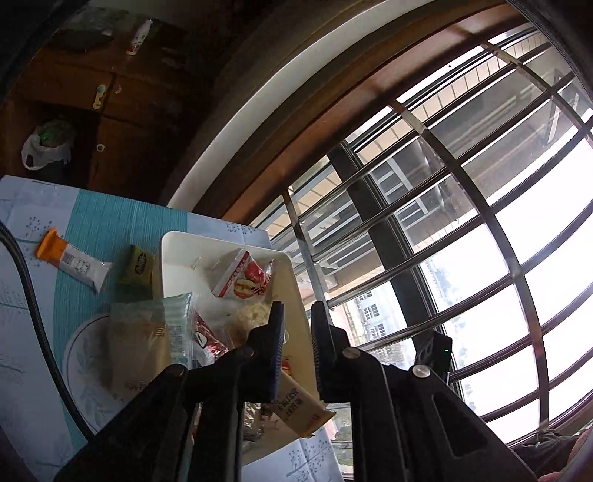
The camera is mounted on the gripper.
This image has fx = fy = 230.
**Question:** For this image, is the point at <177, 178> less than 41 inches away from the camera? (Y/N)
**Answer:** Y

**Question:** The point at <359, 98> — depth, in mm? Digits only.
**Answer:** 430

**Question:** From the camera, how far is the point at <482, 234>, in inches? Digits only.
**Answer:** 11.6

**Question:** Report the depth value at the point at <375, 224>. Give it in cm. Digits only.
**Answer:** 45.1

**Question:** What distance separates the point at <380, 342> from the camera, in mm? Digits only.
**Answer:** 393

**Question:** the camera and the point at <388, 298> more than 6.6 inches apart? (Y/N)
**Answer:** Y

